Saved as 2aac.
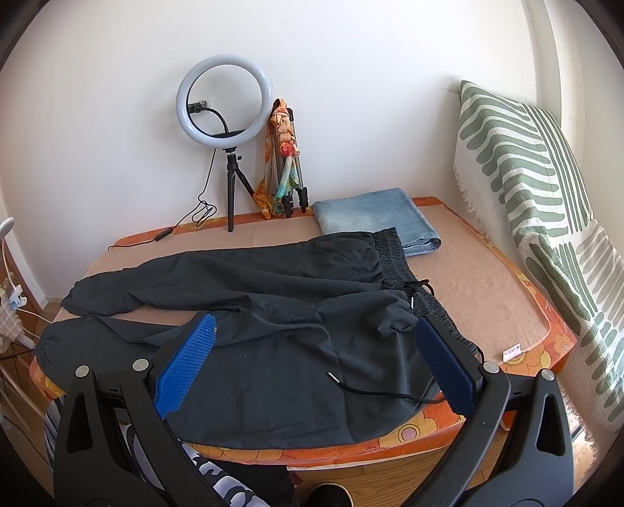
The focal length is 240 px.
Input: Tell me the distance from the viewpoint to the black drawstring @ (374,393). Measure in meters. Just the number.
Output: 0.233
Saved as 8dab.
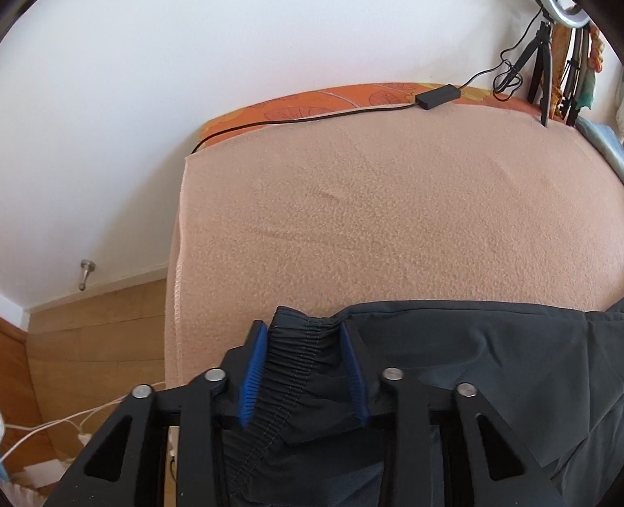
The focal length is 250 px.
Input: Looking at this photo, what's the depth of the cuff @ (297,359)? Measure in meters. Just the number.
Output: 0.100
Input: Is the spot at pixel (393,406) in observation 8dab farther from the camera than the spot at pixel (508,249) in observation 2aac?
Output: No
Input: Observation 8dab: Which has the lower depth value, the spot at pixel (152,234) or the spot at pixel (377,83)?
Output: spot at pixel (377,83)
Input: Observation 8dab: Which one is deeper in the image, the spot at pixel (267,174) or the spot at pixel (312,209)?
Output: spot at pixel (267,174)
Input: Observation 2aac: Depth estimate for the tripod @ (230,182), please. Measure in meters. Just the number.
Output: 0.613
